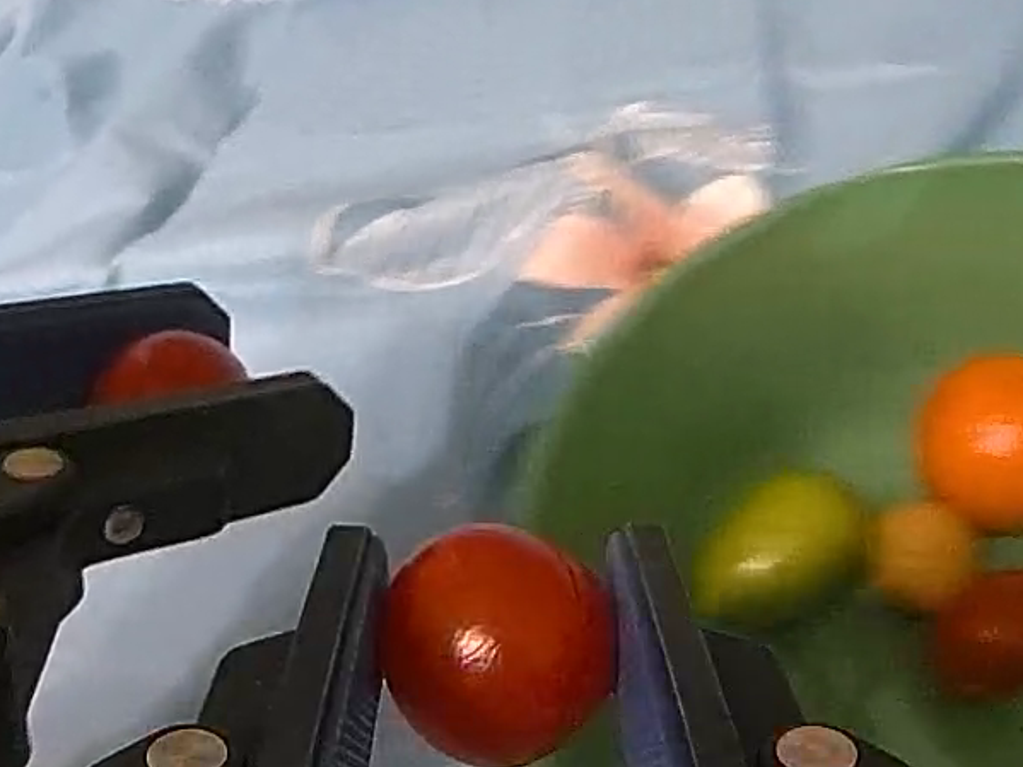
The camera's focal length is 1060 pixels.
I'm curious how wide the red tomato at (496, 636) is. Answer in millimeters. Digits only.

26

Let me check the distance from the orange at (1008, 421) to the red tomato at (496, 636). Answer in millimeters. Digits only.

167

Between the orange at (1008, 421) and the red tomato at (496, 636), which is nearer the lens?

red tomato

